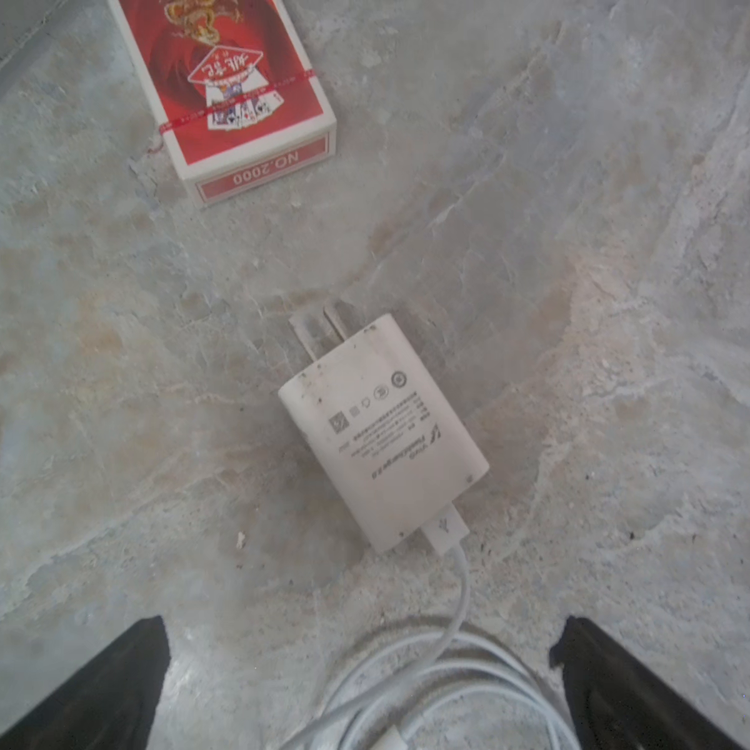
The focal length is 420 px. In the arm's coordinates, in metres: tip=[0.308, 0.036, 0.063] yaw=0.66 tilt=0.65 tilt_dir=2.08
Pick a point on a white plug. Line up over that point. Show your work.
White plug: at (384, 431)
Going straight down, the gripper lands at: (350, 572)
Error right in the image ≈ 0.009 m
Error up in the image ≈ 0.045 m
Image right, in the arm's axes = (cos(yaw), sin(yaw)) = (cos(0.66), sin(0.66)) = (0.790, 0.613)
Image up, in the arm's axes = (-sin(yaw), cos(yaw)) = (-0.613, 0.790)
Move = error right × image right + error up × image up = 0.009 × (0.790, 0.613) + 0.045 × (-0.613, 0.790) = (-0.020, 0.041) m
Target = tip + move = (0.308, 0.036) + (-0.020, 0.041) = (0.288, 0.077) m
Length of the move = √((-0.020)² + 0.041²) = 0.046 m
Lined up before moving (within 0.02 m)? 0.046 ≥ 0.02, so no
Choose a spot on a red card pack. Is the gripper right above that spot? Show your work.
Red card pack: at (232, 85)
Going straight down, the gripper lands at: (350, 572)
Error right in the image ≈ -0.044 m
Error up in the image ≈ 0.161 m
Image right, in the arm's axes = (cos(yaw), sin(yaw)) = (cos(0.66), sin(0.66)) = (0.790, 0.613)
Image up, in the arm's axes = (-sin(yaw), cos(yaw)) = (-0.613, 0.790)
Move = error right × image right + error up × image up = -0.044 × (0.790, 0.613) + 0.161 × (-0.613, 0.790) = (-0.133, 0.100) m
Target = tip + move = (0.308, 0.036) + (-0.133, 0.100) = (0.175, 0.136) m
Length of the move = √((-0.133)² + 0.100²) = 0.166 m
Lined up (within 0.02 m)? 0.166 ≥ 0.02, so no
